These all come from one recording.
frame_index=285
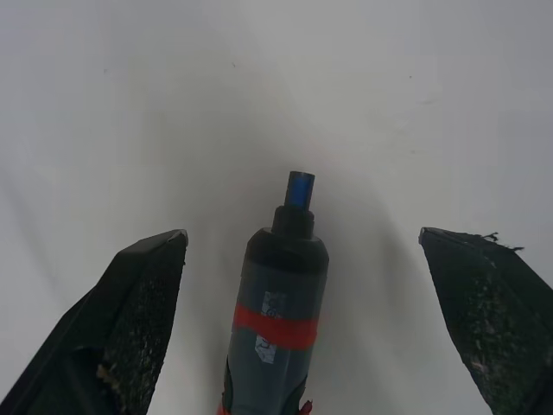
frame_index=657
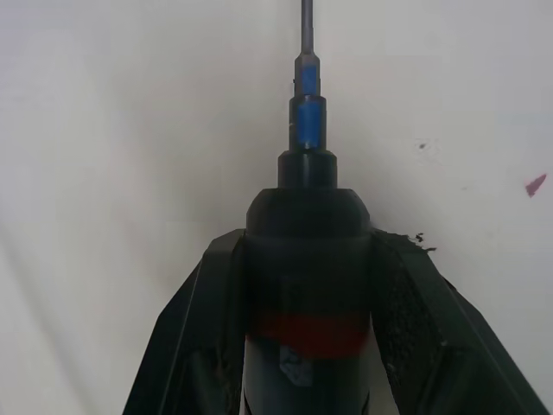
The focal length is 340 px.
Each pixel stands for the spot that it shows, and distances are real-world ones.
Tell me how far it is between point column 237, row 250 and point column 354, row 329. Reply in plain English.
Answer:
Estimated: 3.4 cm.
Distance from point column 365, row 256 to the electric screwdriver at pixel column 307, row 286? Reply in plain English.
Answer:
It comes to 1.9 cm.
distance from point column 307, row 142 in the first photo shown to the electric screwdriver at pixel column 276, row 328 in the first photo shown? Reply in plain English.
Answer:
Looks like 7.5 cm.
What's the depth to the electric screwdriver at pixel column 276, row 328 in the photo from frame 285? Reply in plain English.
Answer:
Approximately 12.0 cm.
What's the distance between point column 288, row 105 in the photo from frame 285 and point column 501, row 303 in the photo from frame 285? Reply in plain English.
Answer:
Somewhere around 10.7 cm.
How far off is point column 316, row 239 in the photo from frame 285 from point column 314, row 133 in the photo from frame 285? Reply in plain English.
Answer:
4.6 cm
